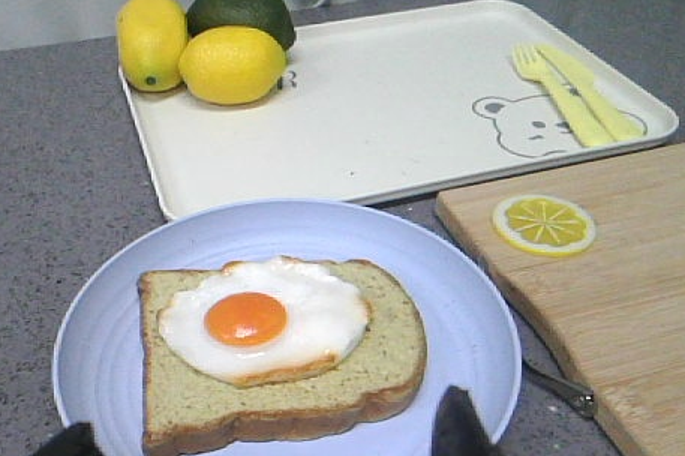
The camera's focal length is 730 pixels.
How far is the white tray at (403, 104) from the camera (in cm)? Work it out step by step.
True size ≈ 37.5 cm
Edges: (146, 154), (600, 61)
Apparent size = √((600 − 146)² + (154 − 61)²) = 463 px
Depth = focal length × true size / apparent size = 730 × 37.5 / 463 = 59.1 cm
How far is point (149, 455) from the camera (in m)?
0.328
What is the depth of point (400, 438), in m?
0.346
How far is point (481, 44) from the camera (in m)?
0.655
